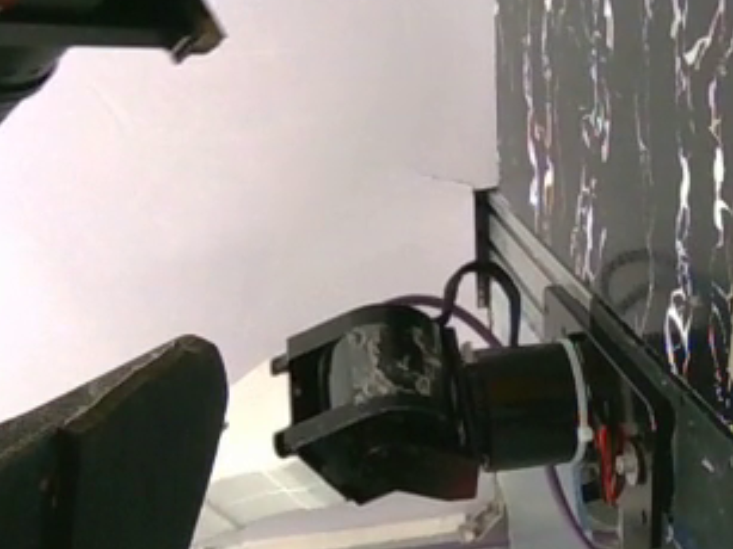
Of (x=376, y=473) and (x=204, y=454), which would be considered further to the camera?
(x=376, y=473)

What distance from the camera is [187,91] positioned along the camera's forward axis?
771 millimetres

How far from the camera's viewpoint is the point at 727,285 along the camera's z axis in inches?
13.64

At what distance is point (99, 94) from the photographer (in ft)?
2.52

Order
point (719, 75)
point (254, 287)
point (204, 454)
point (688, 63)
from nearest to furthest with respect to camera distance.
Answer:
point (204, 454), point (719, 75), point (688, 63), point (254, 287)

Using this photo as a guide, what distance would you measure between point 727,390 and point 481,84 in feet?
1.53

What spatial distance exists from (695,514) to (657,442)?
0.122 ft

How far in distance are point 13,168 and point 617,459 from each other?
49.7cm

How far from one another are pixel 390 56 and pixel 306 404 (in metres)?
0.36

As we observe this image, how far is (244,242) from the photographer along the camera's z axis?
2.644 ft

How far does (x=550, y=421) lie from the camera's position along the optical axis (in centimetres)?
49.8

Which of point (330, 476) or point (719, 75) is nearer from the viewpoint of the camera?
point (719, 75)

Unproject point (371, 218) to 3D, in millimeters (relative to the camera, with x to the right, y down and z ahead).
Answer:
(7, -43, 808)

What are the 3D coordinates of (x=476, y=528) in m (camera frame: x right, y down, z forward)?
(0.092, 0.208, 0.851)

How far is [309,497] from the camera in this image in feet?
1.66

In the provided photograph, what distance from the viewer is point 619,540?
1.658 ft

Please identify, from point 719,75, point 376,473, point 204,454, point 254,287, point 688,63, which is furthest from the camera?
point 254,287

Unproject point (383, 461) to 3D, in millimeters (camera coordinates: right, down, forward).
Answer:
(9, 84, 474)

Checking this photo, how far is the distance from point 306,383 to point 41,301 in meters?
0.37

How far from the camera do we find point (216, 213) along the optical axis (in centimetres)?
79.9

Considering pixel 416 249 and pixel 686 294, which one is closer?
pixel 686 294

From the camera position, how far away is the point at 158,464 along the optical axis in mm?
133

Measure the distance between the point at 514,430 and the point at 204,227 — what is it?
0.37 m
